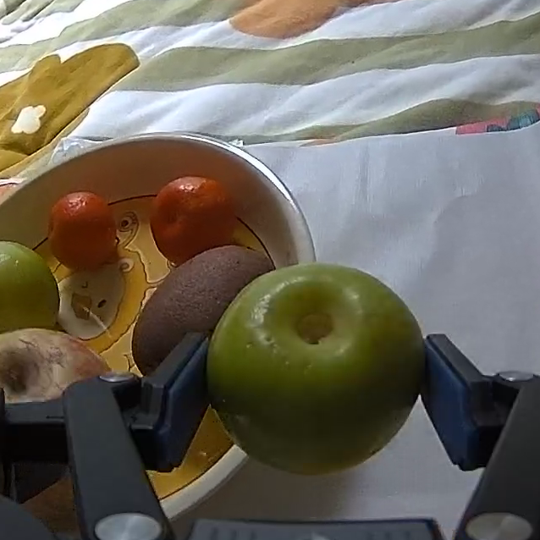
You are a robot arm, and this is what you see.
Operator: Rotate the picture so its left edge becomes the top. Is the kiwi at (192,298) now below or above the green apple at (314,355)?
1: below 2: above
Robot: 2
Operator: Which fits the blank to make this true, closer to or farther from: 'the kiwi at (192,298) is ___ the camera than the green apple at (314,355)'?
1: closer to 2: farther from
Robot: 2
Operator: Is the claim 'the kiwi at (192,298) is nearer the camera than the green apple at (314,355)' false?
1: yes 2: no
Robot: 1
Operator: If a zoomed-in crop is centered on the kiwi at (192,298) and I want it on the green apple at (314,355) instead, which way do I slide the crop, right or left?
1: left 2: right
Robot: 2
